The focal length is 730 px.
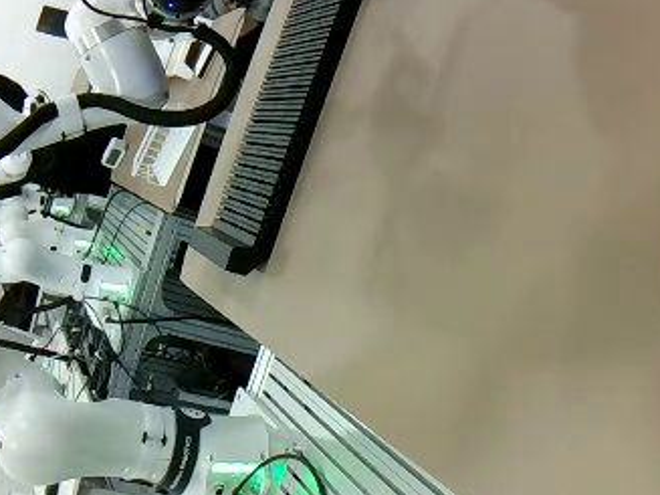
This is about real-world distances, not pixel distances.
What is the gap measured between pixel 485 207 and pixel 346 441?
0.446 meters

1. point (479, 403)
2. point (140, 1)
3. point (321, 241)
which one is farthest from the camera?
point (140, 1)

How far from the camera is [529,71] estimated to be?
0.542m

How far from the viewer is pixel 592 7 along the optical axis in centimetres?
49.7

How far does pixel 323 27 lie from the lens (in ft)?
2.874

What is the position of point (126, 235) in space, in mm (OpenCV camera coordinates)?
(-675, -47, 2345)

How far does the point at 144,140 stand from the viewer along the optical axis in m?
2.266

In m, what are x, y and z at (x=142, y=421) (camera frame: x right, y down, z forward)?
(-0.259, 0.235, 0.953)

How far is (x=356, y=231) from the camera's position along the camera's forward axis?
70.6 centimetres

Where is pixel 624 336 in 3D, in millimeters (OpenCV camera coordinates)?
(171, 49, 395)

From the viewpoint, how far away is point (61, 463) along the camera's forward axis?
88.6cm

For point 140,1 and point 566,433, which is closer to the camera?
point 566,433

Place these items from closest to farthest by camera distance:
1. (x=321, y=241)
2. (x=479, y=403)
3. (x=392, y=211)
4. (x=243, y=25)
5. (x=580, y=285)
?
(x=580, y=285), (x=479, y=403), (x=392, y=211), (x=321, y=241), (x=243, y=25)

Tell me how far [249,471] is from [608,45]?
75.6 cm

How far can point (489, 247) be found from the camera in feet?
1.728

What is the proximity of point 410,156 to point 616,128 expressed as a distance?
241mm

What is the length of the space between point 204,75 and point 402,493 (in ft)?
4.956

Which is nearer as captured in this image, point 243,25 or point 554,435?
point 554,435

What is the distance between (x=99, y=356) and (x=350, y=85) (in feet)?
5.206

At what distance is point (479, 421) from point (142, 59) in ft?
2.089

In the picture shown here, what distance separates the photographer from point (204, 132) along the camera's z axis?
1946 millimetres

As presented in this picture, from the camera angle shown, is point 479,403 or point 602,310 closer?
point 602,310

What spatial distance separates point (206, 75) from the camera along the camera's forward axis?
1.972 m
